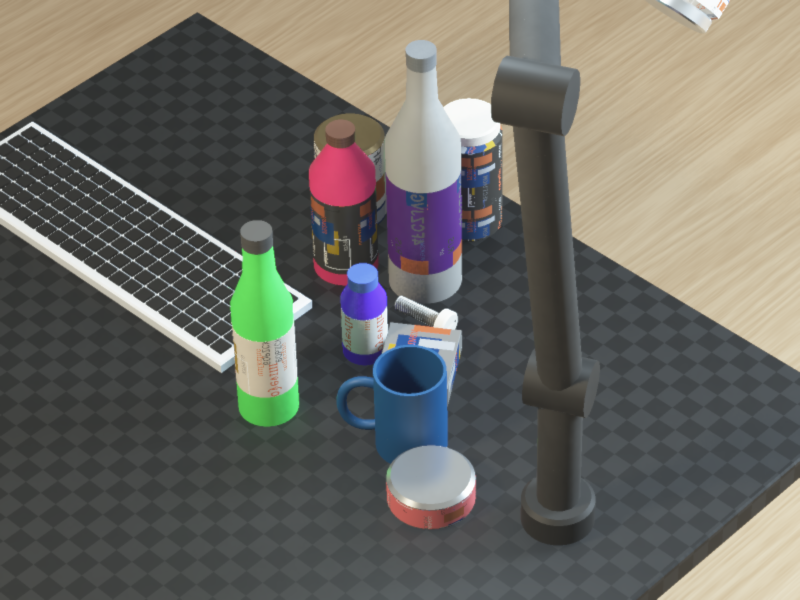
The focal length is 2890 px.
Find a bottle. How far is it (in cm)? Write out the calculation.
Position in the image: (342, 205)
Endpoints: (310, 203), (376, 201)
Size in pixels = sqrt((376 - 310)**2 + (203 - 201)**2) = 66 px
Physical size ~ 6.7 cm
Depth = focal length * physical size / size in pixels = 2890 * 6.7 / 66 = 293.4 cm
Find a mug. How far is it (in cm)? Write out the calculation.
Position in the image: (403, 400)
Endpoints: (382, 354), (410, 448)
Size in pixels = sqrt((410 - 382)**2 + (448 - 354)**2) = 98 px
Physical size ~ 9.4 cm
Depth = focal length * physical size / size in pixels = 2890 * 9.4 / 98 = 277.2 cm
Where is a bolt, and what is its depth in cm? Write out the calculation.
Position in the image: (427, 314)
Endpoints: (395, 305), (456, 322)
Size in pixels = sqrt((456 - 395)**2 + (322 - 305)**2) = 63 px
Physical size ~ 6.7 cm
Depth = focal length * physical size / size in pixels = 2890 * 6.7 / 63 = 307.3 cm
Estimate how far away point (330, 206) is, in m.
2.935
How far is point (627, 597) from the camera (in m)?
2.682
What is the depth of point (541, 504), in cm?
272.2
